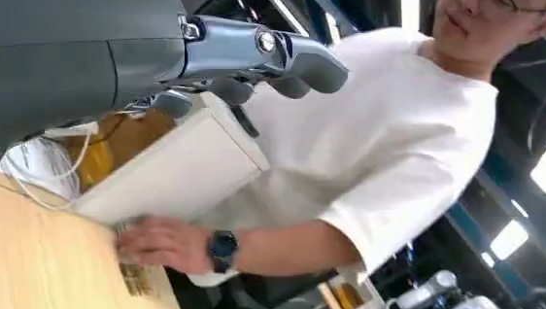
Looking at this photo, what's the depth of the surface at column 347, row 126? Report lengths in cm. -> It's about 74 centimeters away.
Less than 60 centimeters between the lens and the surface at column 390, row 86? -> No
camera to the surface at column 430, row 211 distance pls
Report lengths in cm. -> It's 67 centimeters away.
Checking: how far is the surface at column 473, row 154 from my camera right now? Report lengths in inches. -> I'd say 28 inches.
